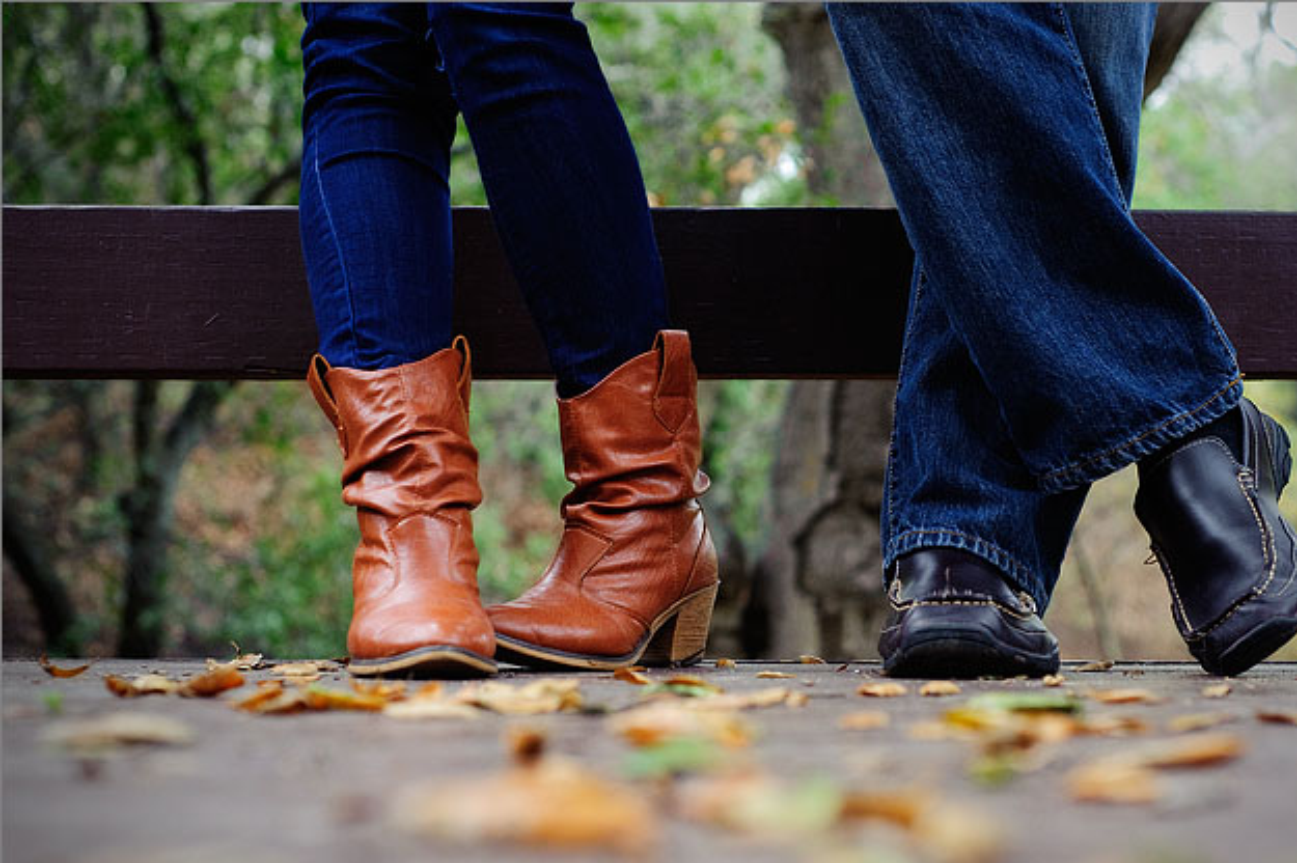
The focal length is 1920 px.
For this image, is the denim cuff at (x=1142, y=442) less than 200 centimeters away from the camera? Yes
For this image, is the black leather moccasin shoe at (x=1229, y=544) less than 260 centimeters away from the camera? Yes
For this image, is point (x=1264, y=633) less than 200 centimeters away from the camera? Yes
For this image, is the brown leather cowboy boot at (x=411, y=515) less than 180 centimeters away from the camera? Yes
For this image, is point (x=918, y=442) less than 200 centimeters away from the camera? Yes
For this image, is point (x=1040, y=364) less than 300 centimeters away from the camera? Yes
